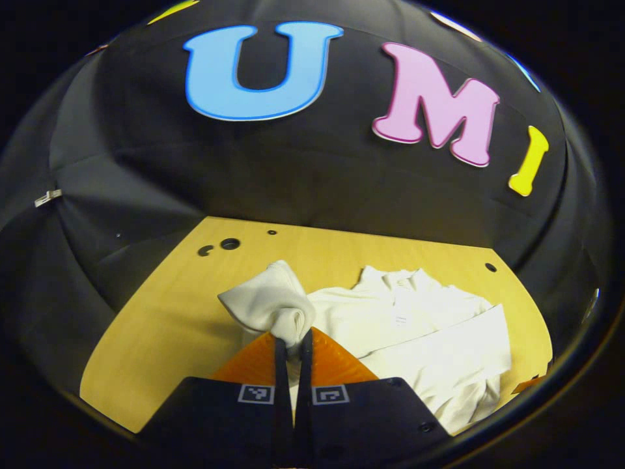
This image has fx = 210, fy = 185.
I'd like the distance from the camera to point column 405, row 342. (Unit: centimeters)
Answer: Roughly 29.0 centimeters
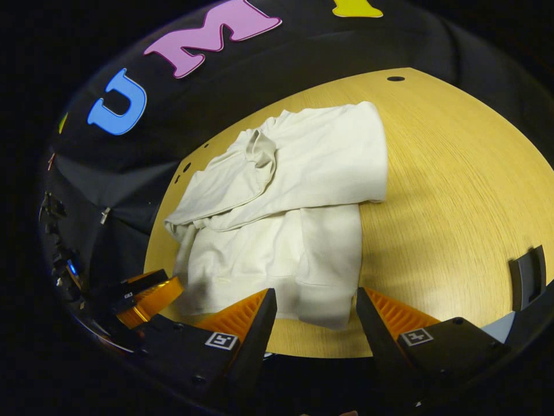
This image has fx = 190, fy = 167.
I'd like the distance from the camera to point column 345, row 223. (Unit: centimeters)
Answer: Roughly 20.4 centimeters
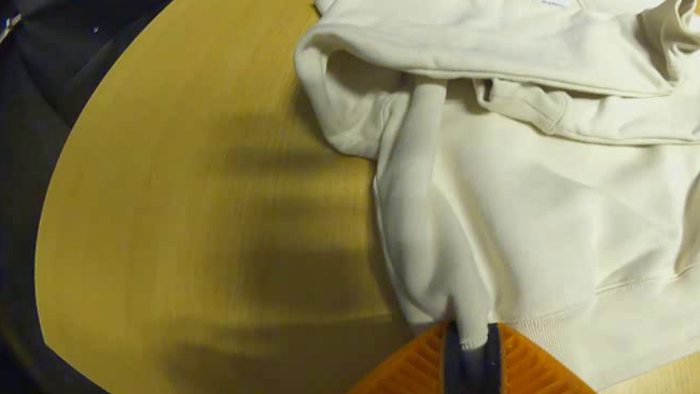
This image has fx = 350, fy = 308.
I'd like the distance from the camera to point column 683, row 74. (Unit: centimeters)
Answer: Roughly 16.0 centimeters
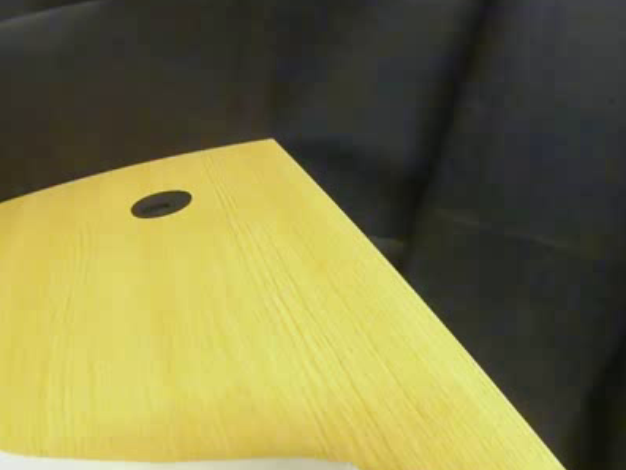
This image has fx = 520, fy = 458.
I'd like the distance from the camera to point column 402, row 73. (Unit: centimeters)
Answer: Roughly 57.7 centimeters
